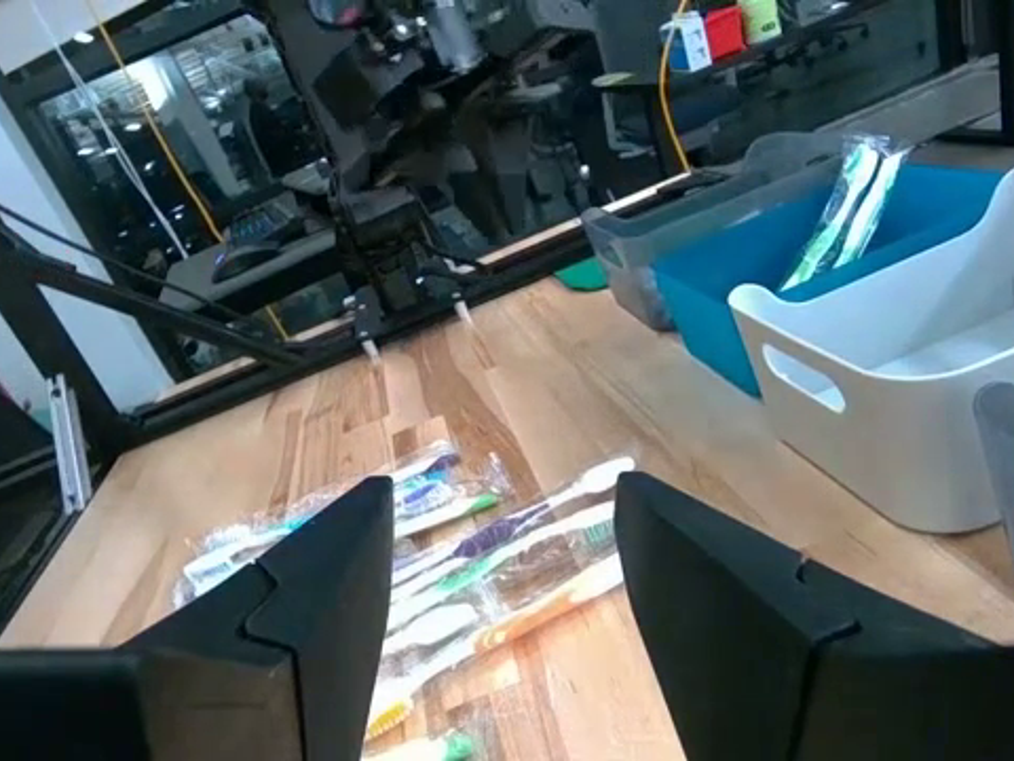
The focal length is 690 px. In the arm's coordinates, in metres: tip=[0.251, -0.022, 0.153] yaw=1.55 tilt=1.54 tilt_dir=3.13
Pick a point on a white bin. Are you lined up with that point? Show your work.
White bin: pixel (983, 313)
Where the gripper would land if lowered straight down: below the picture
Error right in the picture ≈ 0.250 m
Error up in the picture ≈ 0.275 m
Picture right, in the arm's axes = (cos(yaw), sin(yaw)) = (cos(1.55), sin(1.55)) = (0.021, 1.000)
Picture up, in the arm's axes = (-sin(yaw), cos(yaw)) = (-1.000, 0.021)
Move = error right * picture right + error up * picture up = 0.250 * (0.021, 1.000) + 0.275 * (-1.000, 0.021) = (-0.270, 0.256) m
New position = tip + move = (0.251, -0.022) + (-0.270, 0.256) = (-0.019, 0.234) m
Distance to move = sqrt((-0.270)^2 + 0.256^2) = 0.372 m
Lined up (within 0.02 m)? 0.372 >= 0.02, so no
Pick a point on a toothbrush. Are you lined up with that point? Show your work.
Toothbrush: pixel (598, 478)
Where the gripper would land if lowered straight down: below the picture
Error right in the picture ≈ 0.016 m
Error up in the picture ≈ 0.247 m
Picture right, in the arm's axes = (cos(yaw), sin(yaw)) = (cos(1.55), sin(1.55)) = (0.021, 1.000)
Picture up, in the arm's axes = (-sin(yaw), cos(yaw)) = (-1.000, 0.021)
Move = error right * picture right + error up * picture up = 0.016 * (0.021, 1.000) + 0.247 * (-1.000, 0.021) = (-0.247, 0.021) m
New position = tip + move = (0.251, -0.022) + (-0.247, 0.021) = (0.004, -0.001) m
Distance to move = sqrt((-0.247)^2 + 0.021^2) = 0.248 m
Lined up (within 0.02 m)? 0.248 >= 0.02, so no
